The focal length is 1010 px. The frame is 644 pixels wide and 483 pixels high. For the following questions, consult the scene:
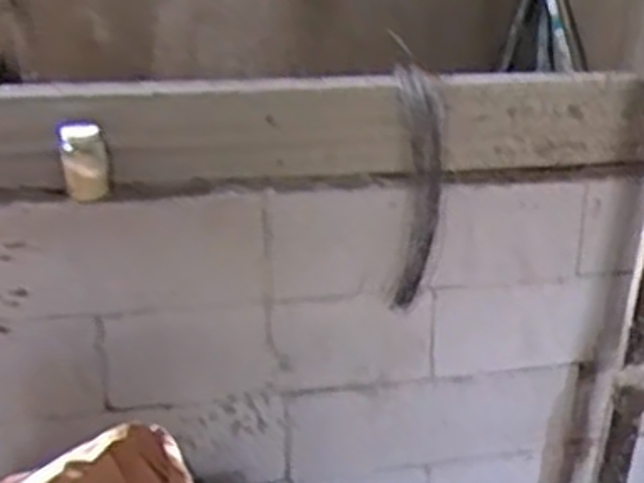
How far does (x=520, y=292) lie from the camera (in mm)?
1831

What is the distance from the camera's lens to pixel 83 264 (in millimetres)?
1705

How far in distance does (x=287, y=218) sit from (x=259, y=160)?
123mm

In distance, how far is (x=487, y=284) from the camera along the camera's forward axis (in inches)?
73.04

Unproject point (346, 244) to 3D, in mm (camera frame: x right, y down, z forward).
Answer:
(44, 4, 1759)

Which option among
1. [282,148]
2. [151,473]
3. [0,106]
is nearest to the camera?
[151,473]

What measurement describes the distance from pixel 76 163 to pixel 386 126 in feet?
1.659

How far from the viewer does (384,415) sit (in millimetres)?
1923

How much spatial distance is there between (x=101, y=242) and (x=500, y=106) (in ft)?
2.286

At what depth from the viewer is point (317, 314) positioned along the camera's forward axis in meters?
1.819

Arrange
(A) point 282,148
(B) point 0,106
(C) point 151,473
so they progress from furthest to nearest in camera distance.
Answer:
(A) point 282,148 > (B) point 0,106 > (C) point 151,473

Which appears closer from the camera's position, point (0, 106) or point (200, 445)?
point (0, 106)

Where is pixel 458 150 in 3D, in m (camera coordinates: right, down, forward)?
(0.240, -0.161, 1.765)

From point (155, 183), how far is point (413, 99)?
0.456 m

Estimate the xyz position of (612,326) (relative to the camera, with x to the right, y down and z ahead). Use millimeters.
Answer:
(570, 166, 1923)

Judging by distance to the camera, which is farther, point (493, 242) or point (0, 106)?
point (493, 242)

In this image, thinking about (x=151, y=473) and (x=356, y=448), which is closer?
(x=151, y=473)

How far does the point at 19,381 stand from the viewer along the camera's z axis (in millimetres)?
1758

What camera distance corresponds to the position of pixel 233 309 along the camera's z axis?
1789 mm

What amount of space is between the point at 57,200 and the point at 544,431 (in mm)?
998

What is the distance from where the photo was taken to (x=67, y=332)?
1.745m

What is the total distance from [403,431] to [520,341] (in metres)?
0.291

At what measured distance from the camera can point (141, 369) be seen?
70.36 inches
